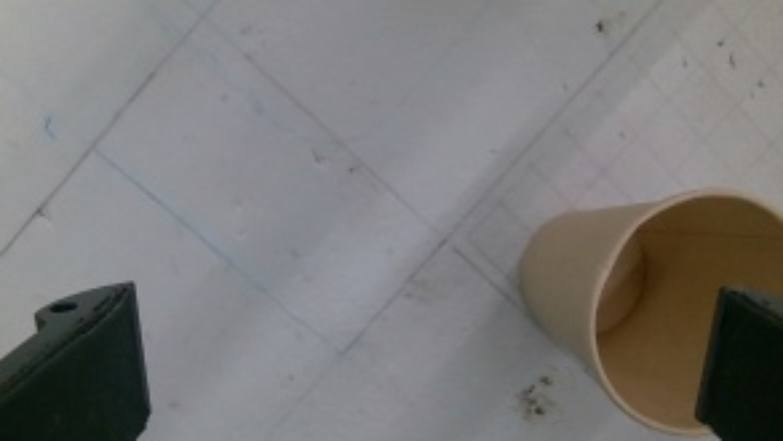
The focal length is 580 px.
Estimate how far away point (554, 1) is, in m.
0.23
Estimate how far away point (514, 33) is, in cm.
22.6
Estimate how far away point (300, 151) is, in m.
0.22
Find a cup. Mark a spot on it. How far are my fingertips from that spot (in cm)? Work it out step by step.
Where the fingertips would meet: pixel (416, 308), depth ≈ 11.2 cm
Cup: pixel (674, 306), depth ≈ 22.5 cm
Ahead = object depth - fingertip depth = 22.5 - 11.2 = 11.3 cm
Right of the fingertips ≈ 11.2 cm
Down from the fingertips ≈ 0.6 cm
Distance = √(ahead² + right² + down²) = √(11.3² + 11.2² + 0.6²) = 15.9 cm
